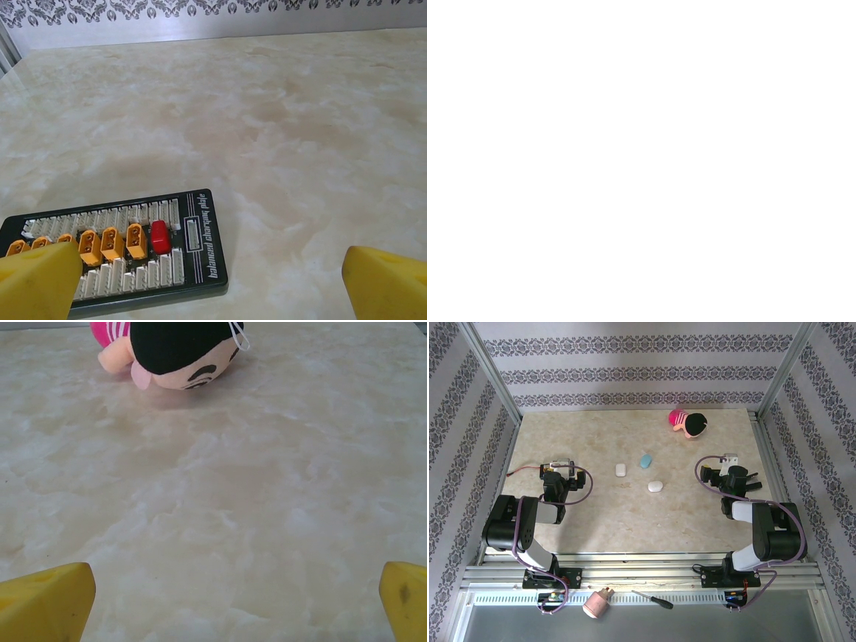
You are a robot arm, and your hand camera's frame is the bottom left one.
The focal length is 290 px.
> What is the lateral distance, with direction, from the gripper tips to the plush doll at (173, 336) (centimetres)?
5.3 centimetres to the left
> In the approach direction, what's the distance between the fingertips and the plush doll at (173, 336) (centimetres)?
Roughly 20.0 centimetres
